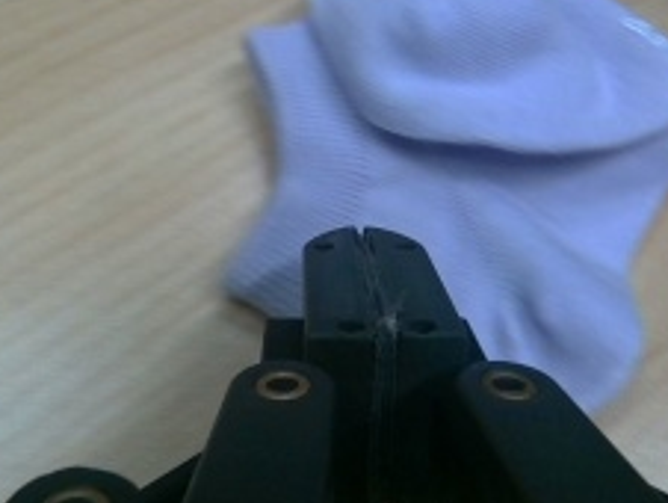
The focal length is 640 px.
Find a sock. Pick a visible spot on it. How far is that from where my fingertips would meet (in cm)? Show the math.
Where the fingertips would meet: at (353, 306), depth ≈ 11.4 cm
Sock: at (495, 116), depth ≈ 13.2 cm
Forward = object depth - fingertip depth = 13.2 - 11.4 = 1.8 cm
Right of the fingertips ≈ 3.1 cm
Down from the fingertips ≈ -3.8 cm
Total distance = sqrt(forward^2 + right^2 + down^2) = sqrt(1.8^2 + 3.1^2 + (-3.8)^2) = 5.2 cm
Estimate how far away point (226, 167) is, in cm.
13.5
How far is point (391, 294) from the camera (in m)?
0.085
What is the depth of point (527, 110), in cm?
13.5
